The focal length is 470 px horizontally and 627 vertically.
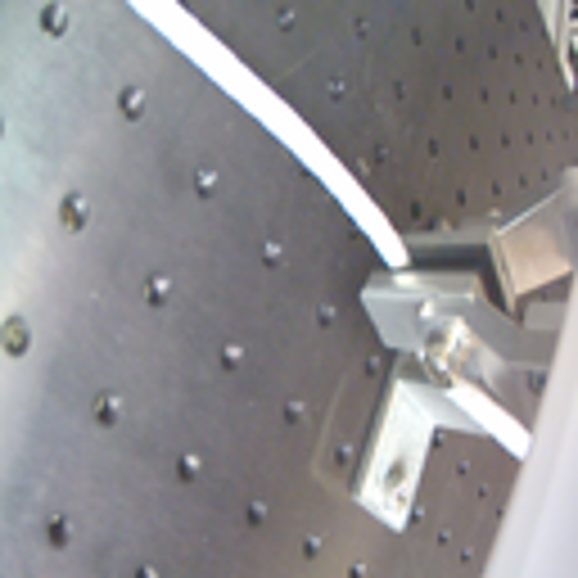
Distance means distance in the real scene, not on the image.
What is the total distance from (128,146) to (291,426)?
0.241 ft

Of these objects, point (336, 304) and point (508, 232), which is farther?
point (336, 304)

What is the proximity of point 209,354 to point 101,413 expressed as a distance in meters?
0.03

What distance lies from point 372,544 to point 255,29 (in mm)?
133

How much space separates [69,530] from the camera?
9.7 cm

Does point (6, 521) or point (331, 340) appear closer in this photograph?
point (6, 521)

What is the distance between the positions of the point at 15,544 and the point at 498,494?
0.705 feet

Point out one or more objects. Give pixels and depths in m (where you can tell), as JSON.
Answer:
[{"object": "cable", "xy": [295, 142]}, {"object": "fixture", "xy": [404, 440], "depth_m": 0.163}]

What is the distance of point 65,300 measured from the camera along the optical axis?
0.10m

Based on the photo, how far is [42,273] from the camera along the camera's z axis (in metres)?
0.09

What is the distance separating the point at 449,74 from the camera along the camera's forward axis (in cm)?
19.1

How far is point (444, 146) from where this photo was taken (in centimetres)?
18.6

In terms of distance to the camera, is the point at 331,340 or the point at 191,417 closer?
the point at 191,417

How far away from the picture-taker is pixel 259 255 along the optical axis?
129 mm

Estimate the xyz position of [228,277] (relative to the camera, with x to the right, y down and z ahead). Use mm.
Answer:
(-15, -2, 123)

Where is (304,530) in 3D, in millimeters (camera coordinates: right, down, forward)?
(6, 56, 138)

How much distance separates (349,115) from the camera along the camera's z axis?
0.15 m

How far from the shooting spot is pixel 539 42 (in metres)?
0.26
